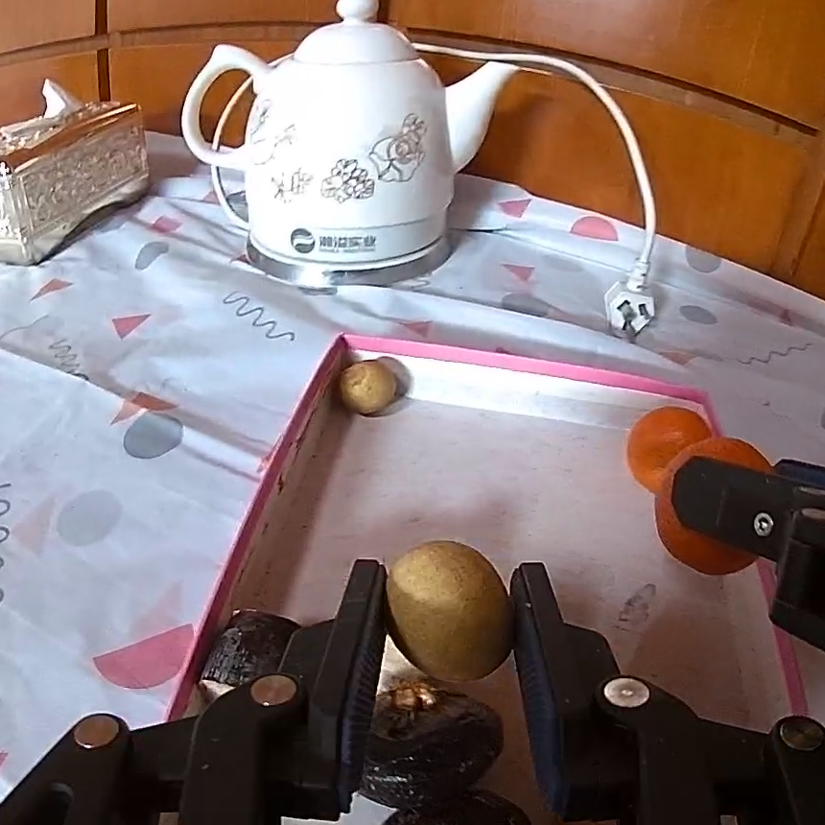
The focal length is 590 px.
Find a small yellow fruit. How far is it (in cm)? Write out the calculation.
Pixel: (366, 388)
Edges: (339, 387), (397, 387)
Span in the image = 397 − 339 = 58 px
Real span ≈ 2.7 cm
Depth = focal length × real span / span in the image = 590 × 2.7 / 58 = 27.5 cm
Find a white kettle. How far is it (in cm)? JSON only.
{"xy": [356, 145], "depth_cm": 32.6}
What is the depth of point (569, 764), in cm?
6.4
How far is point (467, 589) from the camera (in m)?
0.104
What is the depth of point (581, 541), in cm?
23.3
